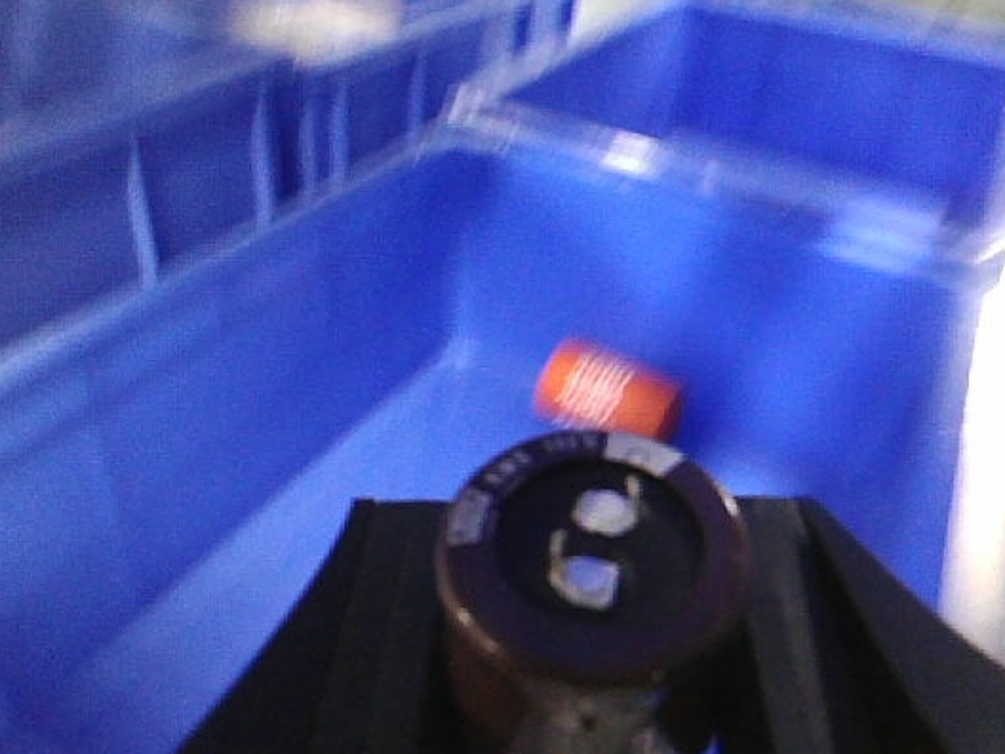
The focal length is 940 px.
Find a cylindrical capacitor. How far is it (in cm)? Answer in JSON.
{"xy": [592, 560], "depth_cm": 8.9}
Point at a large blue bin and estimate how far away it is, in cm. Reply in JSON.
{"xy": [838, 96], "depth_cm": 84.6}
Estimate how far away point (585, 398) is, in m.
0.520
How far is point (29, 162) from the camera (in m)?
0.449
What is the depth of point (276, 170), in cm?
62.0
